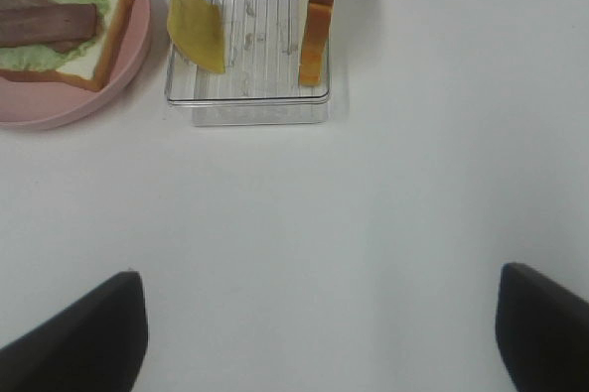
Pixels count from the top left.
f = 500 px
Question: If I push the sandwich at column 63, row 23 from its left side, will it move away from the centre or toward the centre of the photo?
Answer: toward the centre

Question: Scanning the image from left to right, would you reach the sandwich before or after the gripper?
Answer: before

